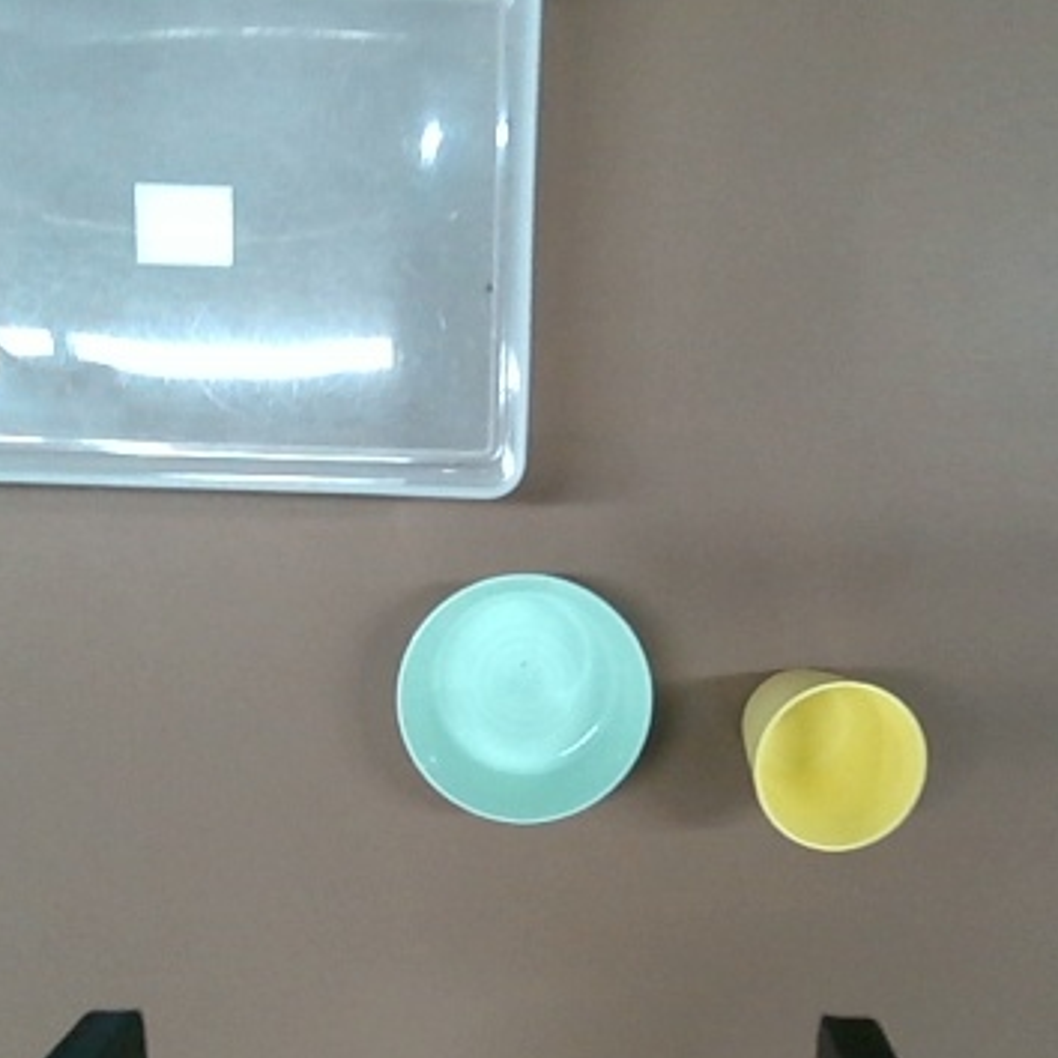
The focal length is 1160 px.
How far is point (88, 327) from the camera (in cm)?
55.0
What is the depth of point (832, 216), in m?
0.549
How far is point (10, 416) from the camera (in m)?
0.557
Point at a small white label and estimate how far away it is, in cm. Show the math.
Location: (180, 225)
Edges: (135, 225), (234, 225)
Size in the image = 234 − 135 = 99 px
Actual size ≈ 4.6 cm
Depth = focal length × actual size / size in the image = 1160 × 4.6 / 99 = 53.9 cm
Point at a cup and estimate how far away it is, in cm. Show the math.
Location: (832, 742)
Edges: (833, 676), (833, 850)
Size in the image = 850 − 676 = 174 px
Actual size ≈ 8.2 cm
Depth = focal length × actual size / size in the image = 1160 × 8.2 / 174 = 54.7 cm
